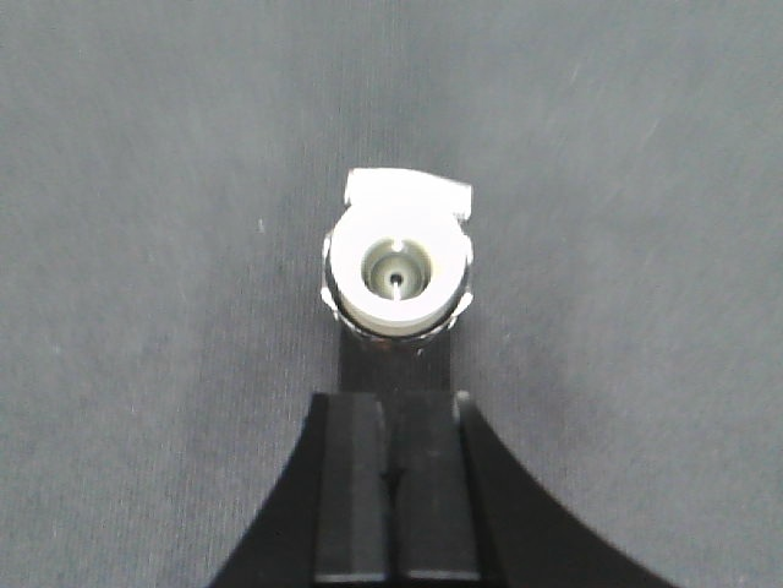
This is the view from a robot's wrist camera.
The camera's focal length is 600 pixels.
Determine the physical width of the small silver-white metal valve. 4.8cm
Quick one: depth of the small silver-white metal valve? 20.1cm
